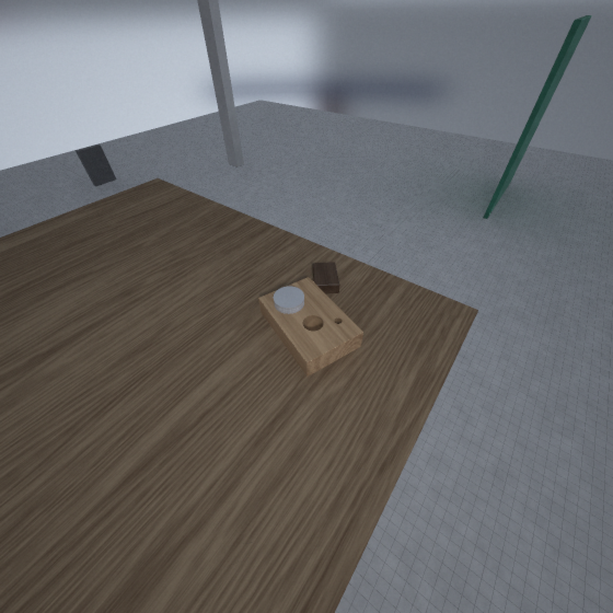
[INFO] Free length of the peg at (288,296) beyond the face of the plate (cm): 1.3 centimetres
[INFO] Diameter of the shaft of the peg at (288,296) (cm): 4.5 centimetres
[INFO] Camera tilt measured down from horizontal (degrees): 46°
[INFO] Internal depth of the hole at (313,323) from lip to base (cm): 2.0 centimetres
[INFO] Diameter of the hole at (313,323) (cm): 2.9 centimetres
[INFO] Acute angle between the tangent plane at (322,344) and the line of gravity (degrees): 90°
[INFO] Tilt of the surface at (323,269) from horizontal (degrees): 0°
